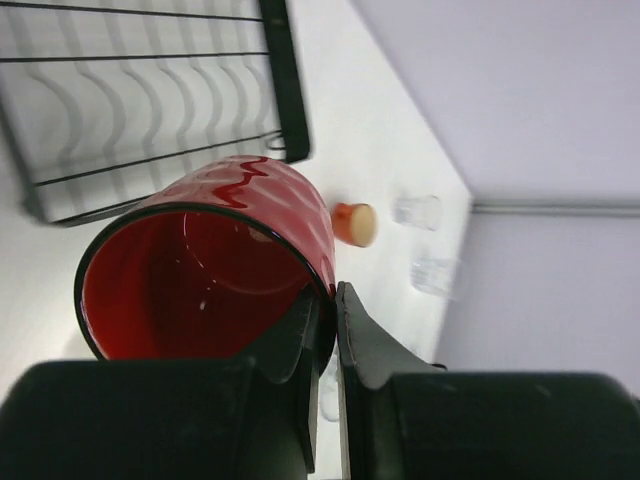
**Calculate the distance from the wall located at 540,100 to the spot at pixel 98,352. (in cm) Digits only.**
76.2

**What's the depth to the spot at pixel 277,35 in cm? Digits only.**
44.4

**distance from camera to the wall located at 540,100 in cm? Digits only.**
67.6

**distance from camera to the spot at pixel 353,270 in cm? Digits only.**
66.2

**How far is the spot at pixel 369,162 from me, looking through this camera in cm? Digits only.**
67.5

